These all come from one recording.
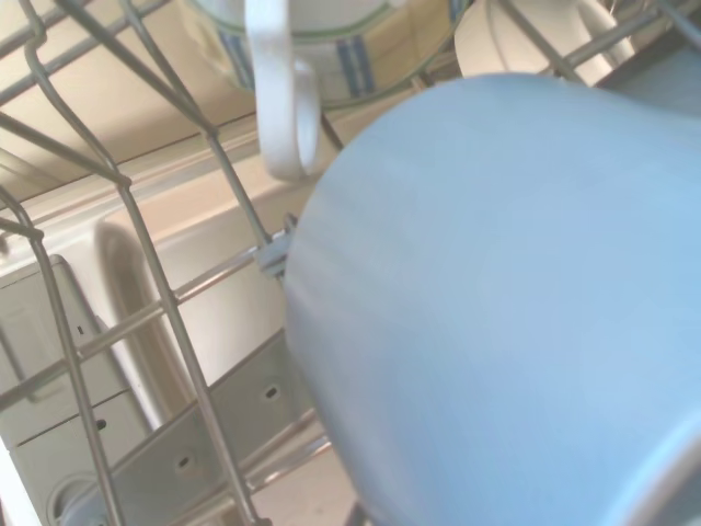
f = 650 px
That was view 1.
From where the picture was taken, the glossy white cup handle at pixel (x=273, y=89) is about 14 centimetres away.
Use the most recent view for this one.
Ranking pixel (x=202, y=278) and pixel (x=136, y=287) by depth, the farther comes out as pixel (x=136, y=287).
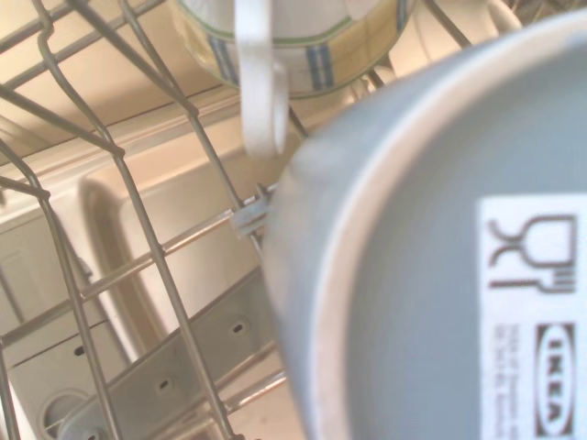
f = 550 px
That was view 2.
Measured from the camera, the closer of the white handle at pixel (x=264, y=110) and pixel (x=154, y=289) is the white handle at pixel (x=264, y=110).
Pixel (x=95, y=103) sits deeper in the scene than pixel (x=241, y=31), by 32 centimetres.
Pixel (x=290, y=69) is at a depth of 16 centimetres.
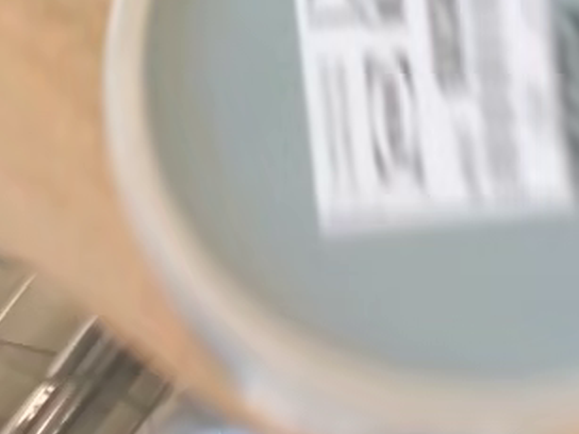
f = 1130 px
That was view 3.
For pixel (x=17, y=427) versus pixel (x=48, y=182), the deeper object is pixel (x=17, y=427).
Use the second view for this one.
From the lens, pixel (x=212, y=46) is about 16 centimetres away.
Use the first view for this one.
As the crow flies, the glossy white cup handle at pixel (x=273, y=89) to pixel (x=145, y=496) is 14 centimetres.
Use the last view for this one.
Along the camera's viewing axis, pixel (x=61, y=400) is 49 centimetres out.
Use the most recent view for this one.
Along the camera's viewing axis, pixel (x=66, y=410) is 49 centimetres out.
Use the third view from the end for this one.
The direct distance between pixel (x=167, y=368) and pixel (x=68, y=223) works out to 12 centimetres.
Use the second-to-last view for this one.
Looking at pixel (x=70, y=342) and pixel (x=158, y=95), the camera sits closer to pixel (x=70, y=342).
